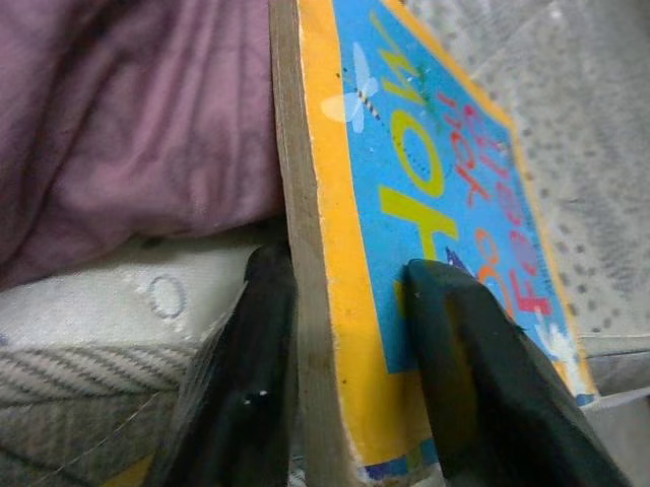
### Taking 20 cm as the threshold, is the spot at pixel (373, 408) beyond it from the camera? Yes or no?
No

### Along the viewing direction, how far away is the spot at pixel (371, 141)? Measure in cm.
Roughly 11.8 cm

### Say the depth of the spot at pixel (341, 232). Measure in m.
Roughly 0.095 m

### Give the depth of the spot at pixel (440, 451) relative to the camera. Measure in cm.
Roughly 8.1 cm

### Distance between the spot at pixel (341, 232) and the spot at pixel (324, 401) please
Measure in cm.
Roughly 3.7 cm

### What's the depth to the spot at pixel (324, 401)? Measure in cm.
Roughly 7.9 cm

